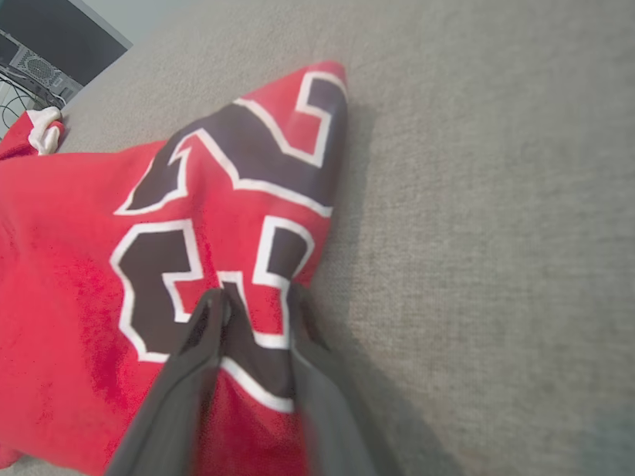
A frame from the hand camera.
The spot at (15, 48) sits 104 cm from the camera.
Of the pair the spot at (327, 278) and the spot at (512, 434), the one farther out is the spot at (327, 278).
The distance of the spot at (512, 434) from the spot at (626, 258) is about 3 cm.
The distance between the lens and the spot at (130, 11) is 68 cm.
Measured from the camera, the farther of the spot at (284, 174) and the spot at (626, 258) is the spot at (284, 174).
